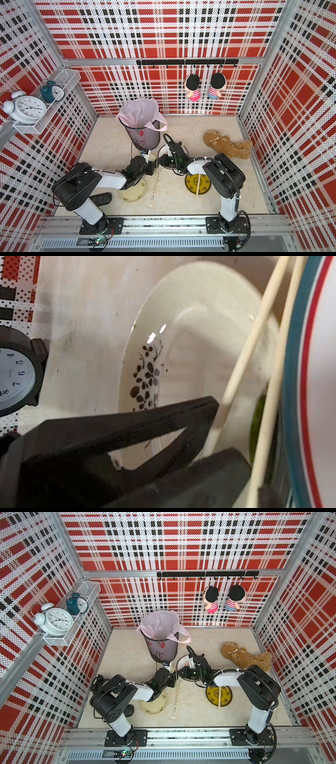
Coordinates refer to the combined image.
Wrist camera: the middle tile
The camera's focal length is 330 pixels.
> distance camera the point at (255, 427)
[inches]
6.1 in
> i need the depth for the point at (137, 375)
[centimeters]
24.0 cm
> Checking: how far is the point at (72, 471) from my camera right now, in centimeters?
16.1 cm
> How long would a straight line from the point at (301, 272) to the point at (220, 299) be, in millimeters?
53 mm
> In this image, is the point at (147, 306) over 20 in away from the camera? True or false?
false
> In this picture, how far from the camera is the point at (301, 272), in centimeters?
12.1 cm
